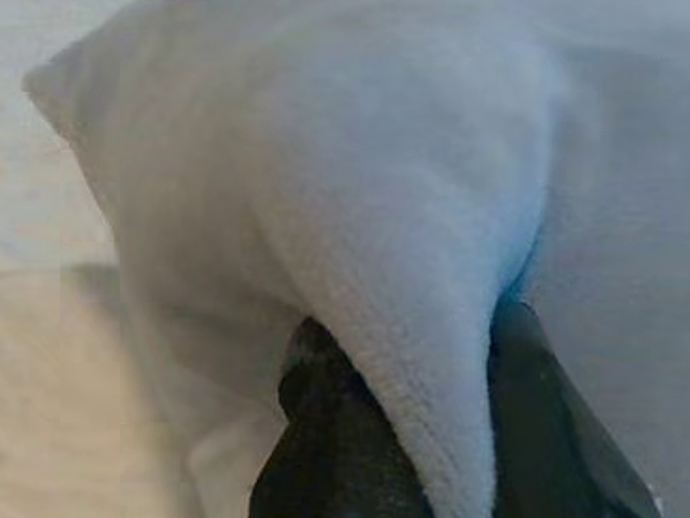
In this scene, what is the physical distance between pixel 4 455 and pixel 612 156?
290mm

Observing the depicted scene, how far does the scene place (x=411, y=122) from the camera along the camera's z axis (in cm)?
9.0

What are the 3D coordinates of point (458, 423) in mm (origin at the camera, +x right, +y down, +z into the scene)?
(9, 14, 62)

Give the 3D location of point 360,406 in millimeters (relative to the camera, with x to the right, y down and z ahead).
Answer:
(1, 13, 65)

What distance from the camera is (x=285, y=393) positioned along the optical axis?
0.072 m

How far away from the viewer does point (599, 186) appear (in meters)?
0.110

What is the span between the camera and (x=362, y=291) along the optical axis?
7.0 centimetres

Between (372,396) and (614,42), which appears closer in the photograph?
(372,396)

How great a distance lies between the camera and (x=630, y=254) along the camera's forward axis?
0.105m

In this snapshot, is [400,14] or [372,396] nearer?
[372,396]

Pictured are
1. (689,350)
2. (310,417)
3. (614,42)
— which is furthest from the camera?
(614,42)

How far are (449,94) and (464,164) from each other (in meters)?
0.015

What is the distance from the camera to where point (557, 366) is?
0.230 ft

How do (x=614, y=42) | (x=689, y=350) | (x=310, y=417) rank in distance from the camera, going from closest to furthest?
(x=310, y=417), (x=689, y=350), (x=614, y=42)

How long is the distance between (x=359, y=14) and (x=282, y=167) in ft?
0.161

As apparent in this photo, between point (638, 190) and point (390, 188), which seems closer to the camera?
point (390, 188)

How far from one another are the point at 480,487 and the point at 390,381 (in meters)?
0.011

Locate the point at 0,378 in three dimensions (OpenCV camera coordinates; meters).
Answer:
(-0.158, 0.055, 0.352)

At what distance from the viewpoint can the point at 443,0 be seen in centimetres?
13.5

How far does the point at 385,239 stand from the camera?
7.2 centimetres

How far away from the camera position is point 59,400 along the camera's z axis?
344mm

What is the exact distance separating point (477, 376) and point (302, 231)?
0.024 meters
